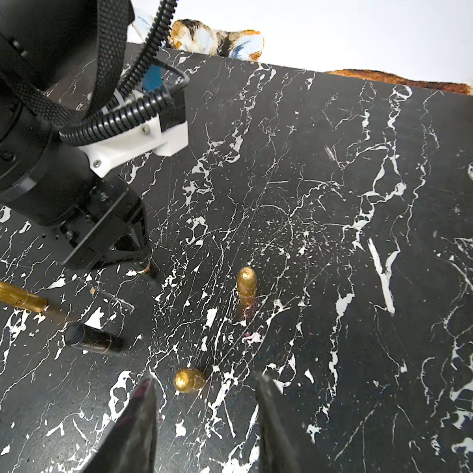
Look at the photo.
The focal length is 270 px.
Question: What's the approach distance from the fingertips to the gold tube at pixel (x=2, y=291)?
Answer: Around 158 millimeters to go.

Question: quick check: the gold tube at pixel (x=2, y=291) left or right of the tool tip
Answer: I'd say left.

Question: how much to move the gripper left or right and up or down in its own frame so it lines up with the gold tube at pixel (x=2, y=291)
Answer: Go 214 millimeters to the left and 80 millimeters down.

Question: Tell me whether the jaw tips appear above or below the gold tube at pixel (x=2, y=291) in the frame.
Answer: In the frame, the jaw tips are below the gold tube at pixel (x=2, y=291).

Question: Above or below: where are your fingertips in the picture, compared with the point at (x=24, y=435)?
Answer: In the picture, the fingertips are above the point at (x=24, y=435).

